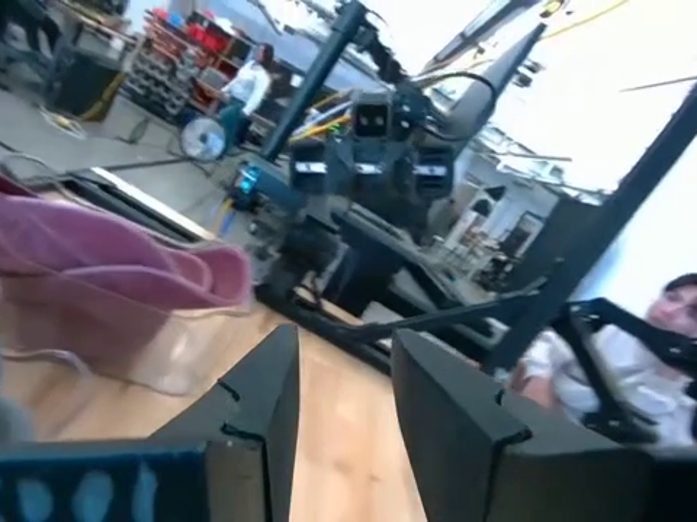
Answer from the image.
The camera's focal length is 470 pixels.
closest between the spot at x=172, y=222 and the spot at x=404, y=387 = the spot at x=404, y=387
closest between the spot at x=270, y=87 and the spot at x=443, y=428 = the spot at x=443, y=428
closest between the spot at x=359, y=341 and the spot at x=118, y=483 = the spot at x=118, y=483
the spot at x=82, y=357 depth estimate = 38.8 cm
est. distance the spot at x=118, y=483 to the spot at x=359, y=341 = 71.7 cm
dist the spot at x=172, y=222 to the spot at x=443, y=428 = 71.7 cm
